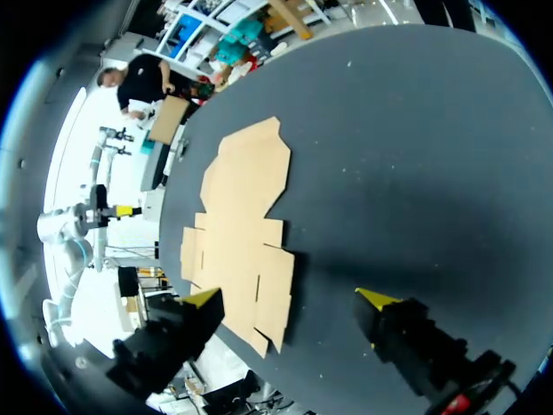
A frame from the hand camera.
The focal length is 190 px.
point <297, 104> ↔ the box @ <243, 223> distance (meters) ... 0.223
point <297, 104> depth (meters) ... 0.280
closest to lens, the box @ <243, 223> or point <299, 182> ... point <299, 182>
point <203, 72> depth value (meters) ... 2.553
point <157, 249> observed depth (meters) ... 1.674
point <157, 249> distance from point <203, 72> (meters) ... 3.036
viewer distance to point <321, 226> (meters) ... 0.215
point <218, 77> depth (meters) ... 2.336
